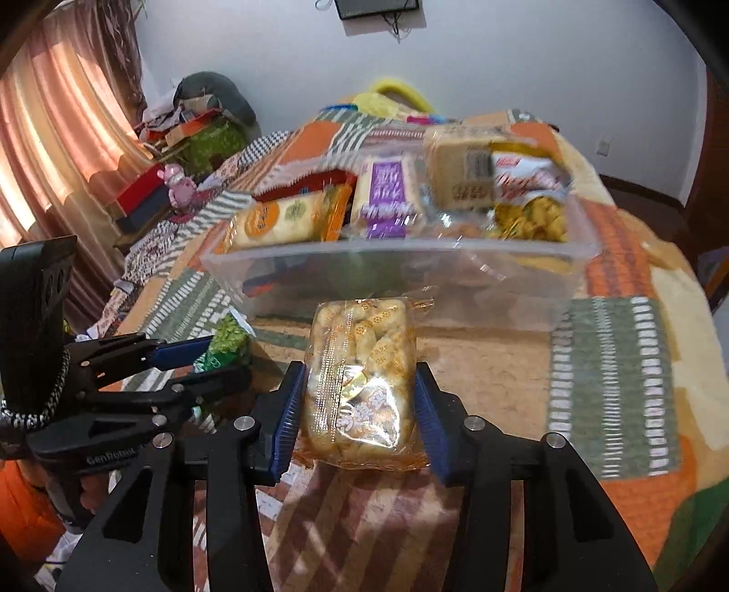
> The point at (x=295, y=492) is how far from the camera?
Approximately 0.126 meters.
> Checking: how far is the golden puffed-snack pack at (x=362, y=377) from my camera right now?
Approximately 0.109 meters.
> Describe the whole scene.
In a bedroom, a black gripper with blue pads holds a clear pack of golden snacks above a bed with a patterned cover. Behind it, a clear plastic bin holds several other packaged snacks, and a second gripper on the left holds a small green pack. There are striped curtains on the left and a pale wall at the back.
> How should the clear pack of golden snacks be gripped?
Gently by its sides, without crushing it.
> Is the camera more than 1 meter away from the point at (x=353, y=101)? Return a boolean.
False
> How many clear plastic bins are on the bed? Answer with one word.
One
